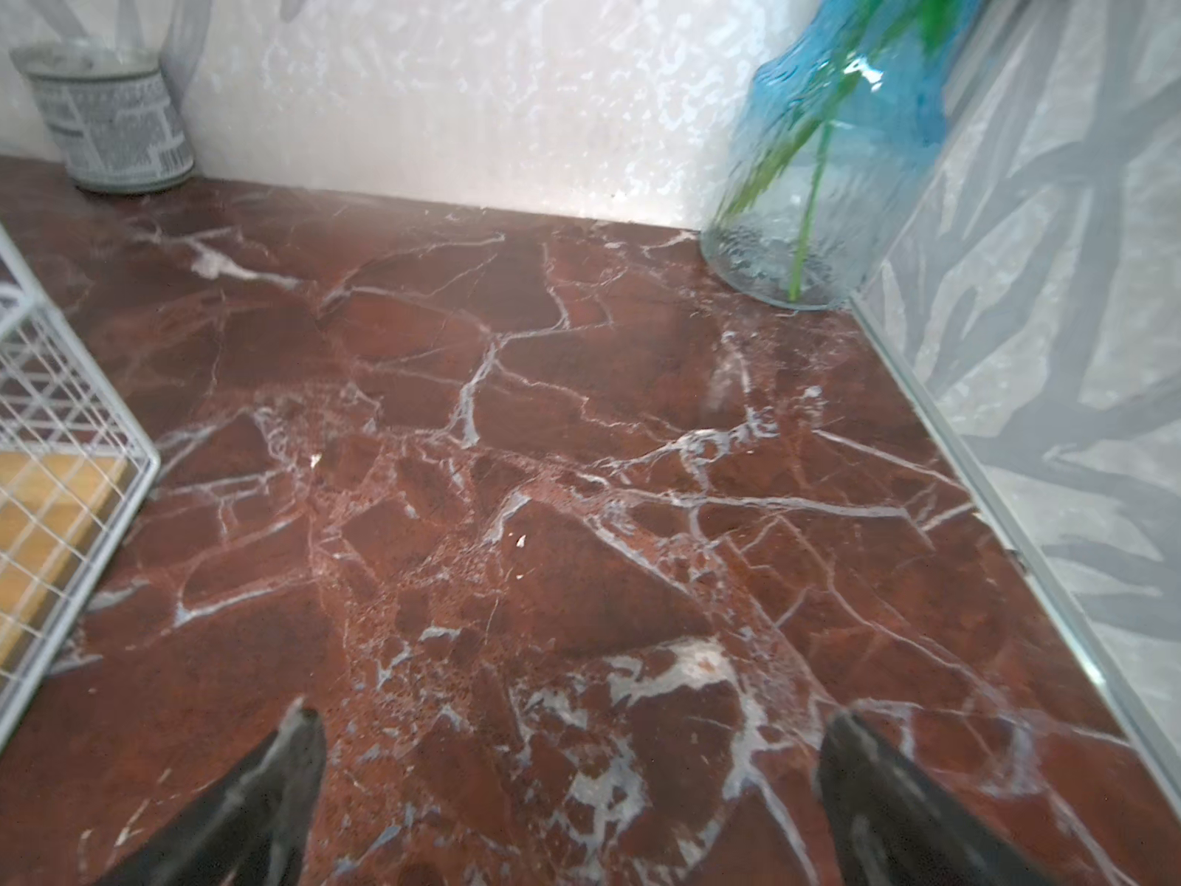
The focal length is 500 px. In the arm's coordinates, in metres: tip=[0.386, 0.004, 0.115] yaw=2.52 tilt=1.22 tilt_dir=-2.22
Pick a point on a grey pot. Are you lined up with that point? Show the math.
Grey pot: at (107, 119)
Going straight down, the gripper lands at: (547, 821)
Offset right in the image: about -0.292 m
Offset up in the image: about 0.318 m
Image right, in the arm's axes = (cos(yaw), sin(yaw)) = (cos(2.52), sin(2.52)) = (-0.813, 0.582)
Image up, in the arm's axes = (-sin(yaw), cos(yaw)) = (-0.582, -0.813)
Move = offset right * image right + offset up * image up = -0.292 * (-0.813, 0.582) + 0.318 * (-0.582, -0.813) = (0.052, -0.428) m
Target = tip + move = (0.386, 0.004) + (0.052, -0.428) = (0.438, -0.424) m
Length of the move = sqrt(0.052^2 + (-0.428)^2) = 0.431 m
Lined up (within 0.02 m)? 0.431 >= 0.02, so no
